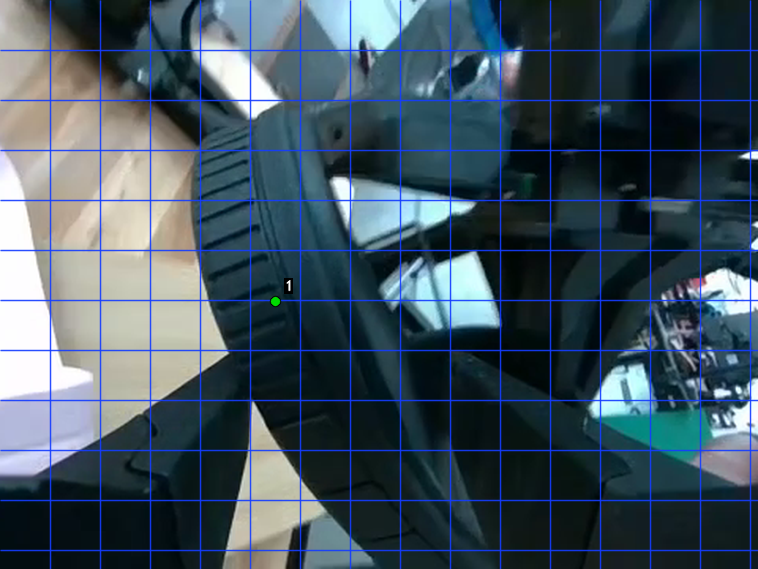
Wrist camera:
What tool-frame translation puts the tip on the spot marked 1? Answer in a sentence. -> The hand-frame displacement from the fingertips to the spot marked 1 is 0.7 inches left, 0.9 inches up and 0.4 inches back.
